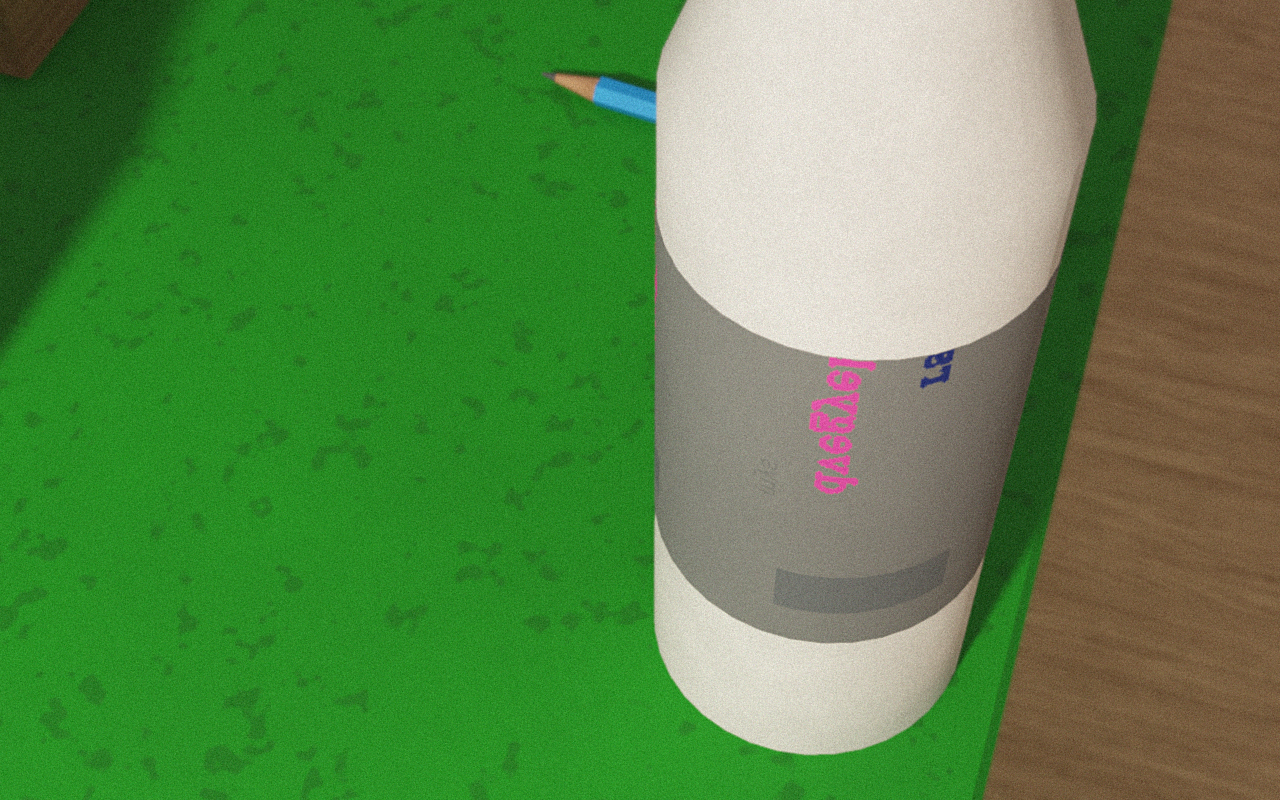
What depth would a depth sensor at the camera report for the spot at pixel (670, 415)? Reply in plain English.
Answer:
Looking through the camera, the spot at pixel (670, 415) is about 0.295 meters away.
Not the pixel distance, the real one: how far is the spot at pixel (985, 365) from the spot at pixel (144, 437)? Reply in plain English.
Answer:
Measured point to point, the spot at pixel (985, 365) and the spot at pixel (144, 437) are 0.200 meters apart.
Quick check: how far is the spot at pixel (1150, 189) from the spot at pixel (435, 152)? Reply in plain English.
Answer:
distance from the spot at pixel (1150, 189) to the spot at pixel (435, 152) is roughly 0.960 meters
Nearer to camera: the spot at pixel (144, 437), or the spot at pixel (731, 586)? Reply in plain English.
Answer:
Measured from the camera, the closer of the spot at pixel (144, 437) and the spot at pixel (731, 586) is the spot at pixel (731, 586).
